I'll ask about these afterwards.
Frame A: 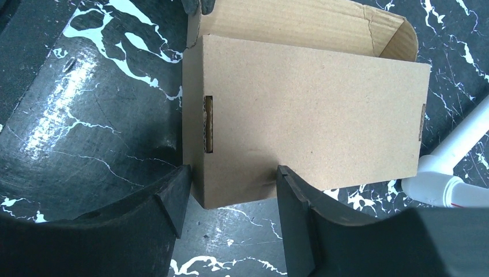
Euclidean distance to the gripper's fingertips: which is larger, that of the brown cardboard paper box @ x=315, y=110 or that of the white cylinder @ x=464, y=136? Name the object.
the white cylinder

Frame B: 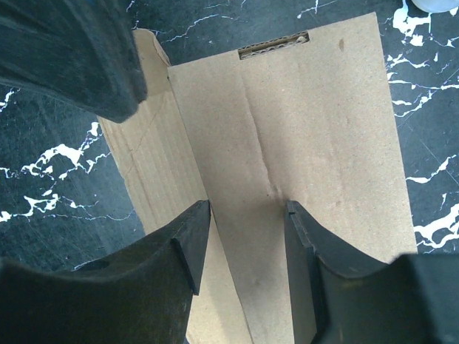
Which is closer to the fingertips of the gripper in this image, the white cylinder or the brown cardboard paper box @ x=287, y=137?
the brown cardboard paper box

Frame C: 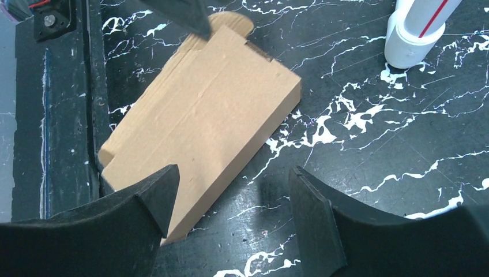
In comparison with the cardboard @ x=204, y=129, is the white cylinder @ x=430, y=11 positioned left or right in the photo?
right

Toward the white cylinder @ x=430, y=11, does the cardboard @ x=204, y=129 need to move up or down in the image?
up

